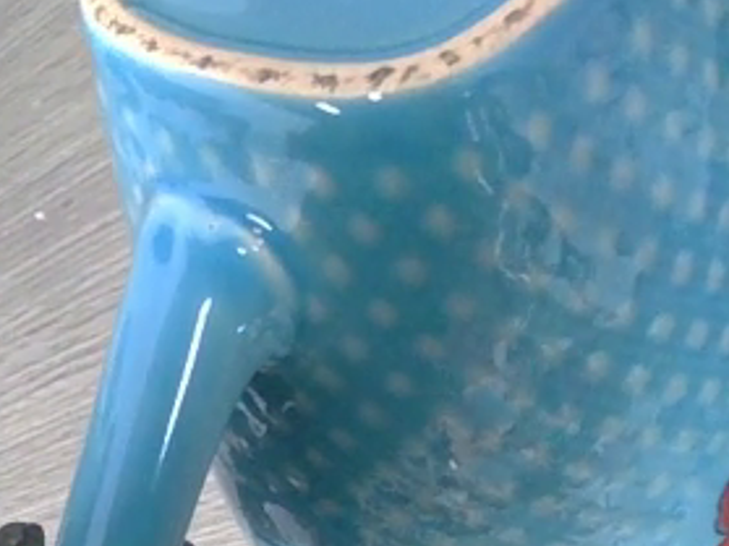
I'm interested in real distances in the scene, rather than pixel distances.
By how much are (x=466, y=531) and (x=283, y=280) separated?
3.8 centimetres

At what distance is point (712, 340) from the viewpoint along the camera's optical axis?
0.120 m

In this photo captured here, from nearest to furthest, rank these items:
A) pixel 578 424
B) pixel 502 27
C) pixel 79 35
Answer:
pixel 502 27
pixel 578 424
pixel 79 35

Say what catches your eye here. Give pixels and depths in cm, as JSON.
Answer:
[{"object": "blue dotted mug", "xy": [489, 231], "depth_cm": 10.1}]

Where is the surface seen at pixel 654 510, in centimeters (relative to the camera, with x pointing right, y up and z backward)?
(3.0, -2.6, -12.8)

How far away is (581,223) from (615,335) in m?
0.014

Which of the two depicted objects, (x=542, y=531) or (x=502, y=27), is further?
(x=542, y=531)

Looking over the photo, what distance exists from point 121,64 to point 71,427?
30.7 centimetres

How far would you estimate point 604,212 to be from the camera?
0.340 ft

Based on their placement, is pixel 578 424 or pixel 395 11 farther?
pixel 578 424

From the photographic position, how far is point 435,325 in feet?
0.348

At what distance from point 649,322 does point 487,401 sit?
0.053 feet

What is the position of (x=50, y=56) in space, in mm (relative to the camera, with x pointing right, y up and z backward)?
(-98, 68, -351)

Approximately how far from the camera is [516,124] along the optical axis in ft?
0.312

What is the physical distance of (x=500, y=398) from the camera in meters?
0.113

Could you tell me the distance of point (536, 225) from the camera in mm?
102

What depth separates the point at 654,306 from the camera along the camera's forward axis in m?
0.113

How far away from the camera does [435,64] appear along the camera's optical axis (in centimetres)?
9.1
